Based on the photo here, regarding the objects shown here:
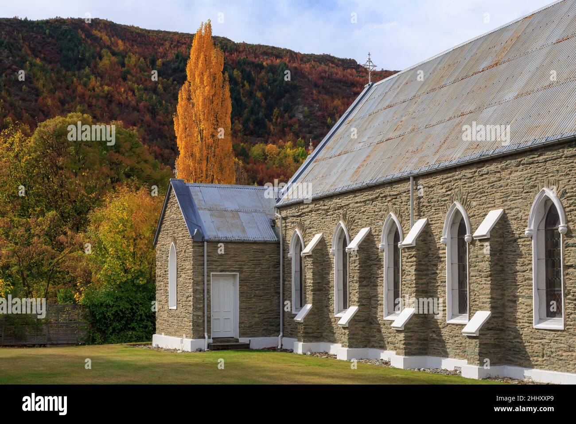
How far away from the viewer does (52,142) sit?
46.5 metres

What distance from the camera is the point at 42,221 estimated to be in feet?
130

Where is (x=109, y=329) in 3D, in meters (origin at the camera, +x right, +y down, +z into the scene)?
(-8.81, 5.81, 35.59)

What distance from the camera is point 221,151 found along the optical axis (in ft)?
142

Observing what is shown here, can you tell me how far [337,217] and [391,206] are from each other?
3431 millimetres

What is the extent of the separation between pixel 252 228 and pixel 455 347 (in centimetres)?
1186

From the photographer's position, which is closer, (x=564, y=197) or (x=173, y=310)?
(x=564, y=197)

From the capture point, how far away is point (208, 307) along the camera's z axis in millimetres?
26938

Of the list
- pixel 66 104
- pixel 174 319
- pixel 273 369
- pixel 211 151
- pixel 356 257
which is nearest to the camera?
pixel 273 369

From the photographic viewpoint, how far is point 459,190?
1855cm

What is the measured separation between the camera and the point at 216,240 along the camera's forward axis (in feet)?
89.1

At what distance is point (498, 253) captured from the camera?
16906 millimetres

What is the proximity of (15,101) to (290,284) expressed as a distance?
172ft

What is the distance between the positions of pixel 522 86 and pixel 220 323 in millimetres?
14388

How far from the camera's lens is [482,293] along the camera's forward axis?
678 inches

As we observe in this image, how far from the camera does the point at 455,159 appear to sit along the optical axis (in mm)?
18719

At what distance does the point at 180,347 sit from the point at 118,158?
77.4ft

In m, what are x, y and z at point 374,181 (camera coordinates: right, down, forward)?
(2.64, -0.93, 22.05)

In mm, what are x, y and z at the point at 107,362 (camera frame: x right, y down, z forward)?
(-5257, 4380, 20984)

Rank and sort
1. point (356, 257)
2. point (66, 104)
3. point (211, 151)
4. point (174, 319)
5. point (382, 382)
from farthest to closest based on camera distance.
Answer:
point (66, 104) → point (211, 151) → point (174, 319) → point (356, 257) → point (382, 382)

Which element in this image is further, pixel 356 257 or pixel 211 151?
pixel 211 151

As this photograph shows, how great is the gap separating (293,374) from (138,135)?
59046 millimetres

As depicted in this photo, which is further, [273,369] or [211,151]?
[211,151]
